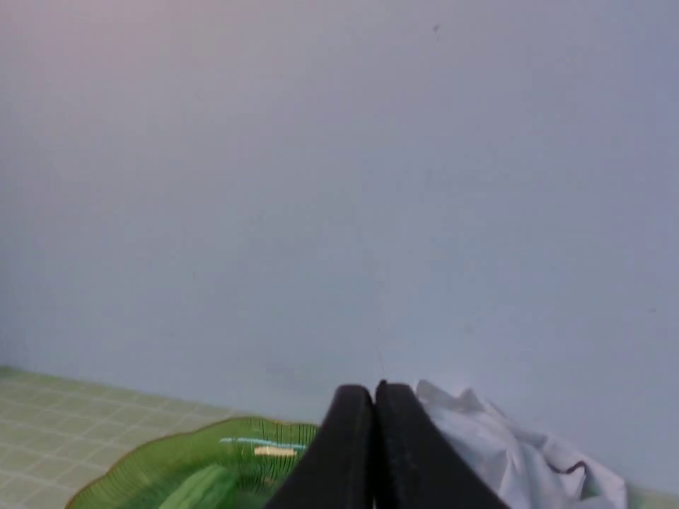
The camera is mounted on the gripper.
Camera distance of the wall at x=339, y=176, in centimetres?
50.7 centimetres.
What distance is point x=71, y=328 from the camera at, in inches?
26.0 inches.
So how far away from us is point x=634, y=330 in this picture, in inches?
18.6 inches.
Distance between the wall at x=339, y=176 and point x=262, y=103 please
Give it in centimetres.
8.4 centimetres.
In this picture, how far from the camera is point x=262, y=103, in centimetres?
50.7 centimetres.
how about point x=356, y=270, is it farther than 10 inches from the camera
Yes.
